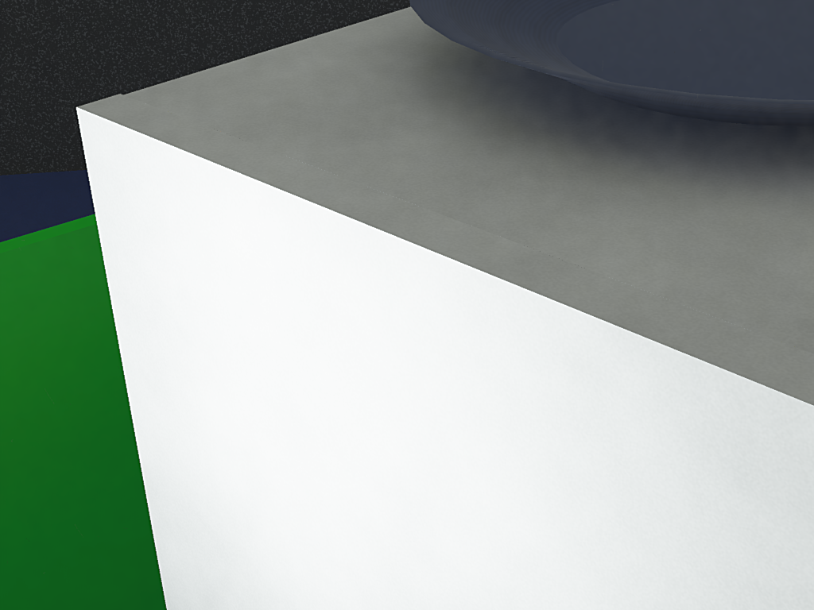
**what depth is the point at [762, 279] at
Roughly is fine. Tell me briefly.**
I'd estimate 10 inches.

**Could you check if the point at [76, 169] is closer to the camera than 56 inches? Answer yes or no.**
No

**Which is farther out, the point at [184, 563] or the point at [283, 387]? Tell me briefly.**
The farther one is the point at [184, 563].

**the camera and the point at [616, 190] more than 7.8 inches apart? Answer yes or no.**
Yes

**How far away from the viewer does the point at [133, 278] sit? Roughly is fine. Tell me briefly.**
Somewhere near 15 inches.

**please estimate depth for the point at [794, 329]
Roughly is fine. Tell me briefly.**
Depth: 9 inches.

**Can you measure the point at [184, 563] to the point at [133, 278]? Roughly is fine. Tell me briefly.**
Just about 5 inches.

